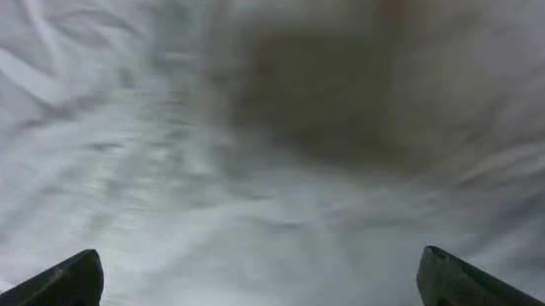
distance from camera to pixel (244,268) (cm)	18.9
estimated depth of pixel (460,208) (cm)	17.6
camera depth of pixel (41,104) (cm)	20.6
